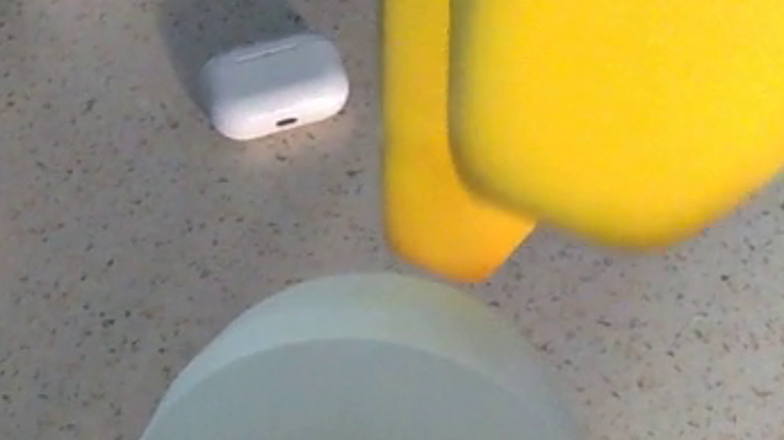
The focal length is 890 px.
Tell me how far into the scene the white charging case @ <276, 85> sits, measured from the camera.
A: 126 centimeters
B: 67 centimeters
C: 36 centimeters
Answer: C
How long is the white charging case @ <276, 85> physically?
A: 1 centimeter
B: 6 centimeters
C: 12 centimeters
D: 3 centimeters
Answer: B
